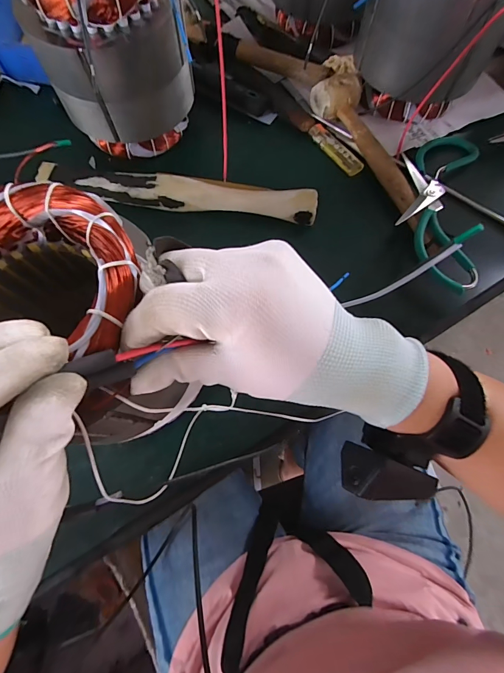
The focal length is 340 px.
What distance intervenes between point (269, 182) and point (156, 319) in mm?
367

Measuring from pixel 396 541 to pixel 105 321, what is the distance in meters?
0.466

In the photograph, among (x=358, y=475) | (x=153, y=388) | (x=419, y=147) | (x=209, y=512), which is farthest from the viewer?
(x=209, y=512)

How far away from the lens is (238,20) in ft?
1.660

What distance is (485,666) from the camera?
204mm

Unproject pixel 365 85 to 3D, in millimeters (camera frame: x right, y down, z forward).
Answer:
(150, -331, 454)

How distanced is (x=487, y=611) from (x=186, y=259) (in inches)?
51.86

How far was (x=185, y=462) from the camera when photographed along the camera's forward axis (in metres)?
0.325

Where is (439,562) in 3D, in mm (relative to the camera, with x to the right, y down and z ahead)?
(244, 294, 448)

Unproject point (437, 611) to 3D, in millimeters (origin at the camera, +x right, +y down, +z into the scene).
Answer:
(197, 292, 366)

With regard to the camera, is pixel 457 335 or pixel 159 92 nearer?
pixel 159 92

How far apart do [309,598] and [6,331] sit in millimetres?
387

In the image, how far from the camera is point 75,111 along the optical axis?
1.250 ft

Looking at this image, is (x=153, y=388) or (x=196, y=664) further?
(x=196, y=664)

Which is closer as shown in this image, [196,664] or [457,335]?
[196,664]

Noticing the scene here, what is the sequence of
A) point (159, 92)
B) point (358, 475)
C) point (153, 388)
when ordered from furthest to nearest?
point (159, 92), point (358, 475), point (153, 388)

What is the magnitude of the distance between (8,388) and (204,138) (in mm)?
494

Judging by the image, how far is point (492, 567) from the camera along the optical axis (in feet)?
3.097

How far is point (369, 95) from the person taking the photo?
0.457 m

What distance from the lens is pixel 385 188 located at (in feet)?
1.347

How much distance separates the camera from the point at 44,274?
9.86 inches

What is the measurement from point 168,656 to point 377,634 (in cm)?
29.6

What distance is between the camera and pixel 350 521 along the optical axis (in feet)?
1.539
